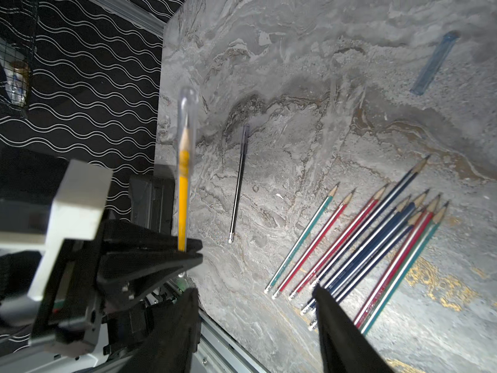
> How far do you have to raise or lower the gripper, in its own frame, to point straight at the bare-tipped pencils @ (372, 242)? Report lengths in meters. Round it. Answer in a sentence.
The gripper should go 0.06 metres down.
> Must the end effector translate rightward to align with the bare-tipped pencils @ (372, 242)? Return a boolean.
True
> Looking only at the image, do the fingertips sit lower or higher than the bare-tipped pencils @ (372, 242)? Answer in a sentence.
The fingertips are lower in the image.
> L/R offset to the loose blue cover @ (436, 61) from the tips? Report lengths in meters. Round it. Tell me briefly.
Just about 0.16 metres to the right.
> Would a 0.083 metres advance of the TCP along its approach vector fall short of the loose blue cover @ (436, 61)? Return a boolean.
True
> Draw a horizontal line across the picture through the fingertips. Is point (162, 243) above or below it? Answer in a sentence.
In the picture, point (162, 243) is above the fingertips.
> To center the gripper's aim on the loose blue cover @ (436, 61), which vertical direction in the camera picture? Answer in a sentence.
Shift up.
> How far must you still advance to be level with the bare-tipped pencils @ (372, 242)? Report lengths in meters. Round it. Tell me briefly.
About 0.11 metres along the axis.
